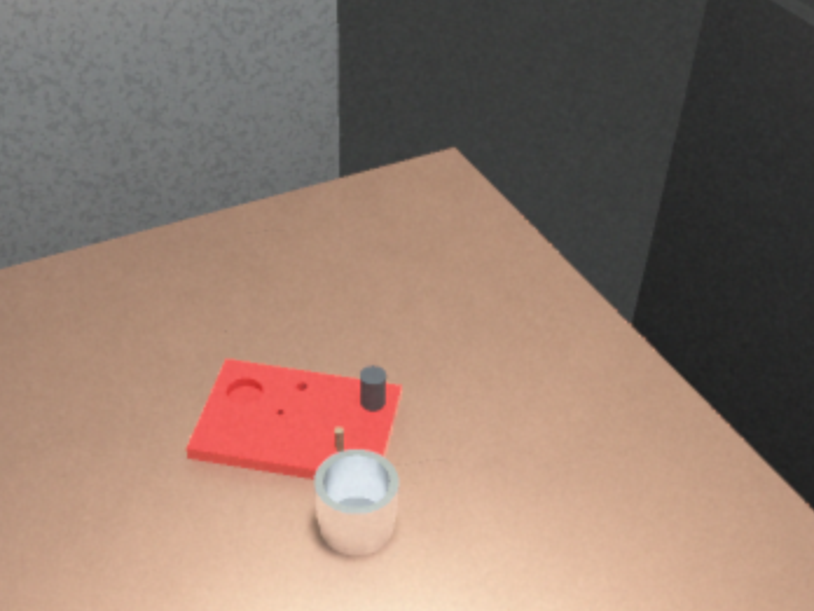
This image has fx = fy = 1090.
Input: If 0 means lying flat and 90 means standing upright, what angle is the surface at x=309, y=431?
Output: 0 deg
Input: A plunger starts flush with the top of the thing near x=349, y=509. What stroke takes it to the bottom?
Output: 4cm
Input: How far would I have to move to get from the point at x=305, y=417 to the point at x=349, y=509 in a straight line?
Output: 11cm
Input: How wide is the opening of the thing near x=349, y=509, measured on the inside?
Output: 4cm
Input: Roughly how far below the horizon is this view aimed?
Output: 41 deg
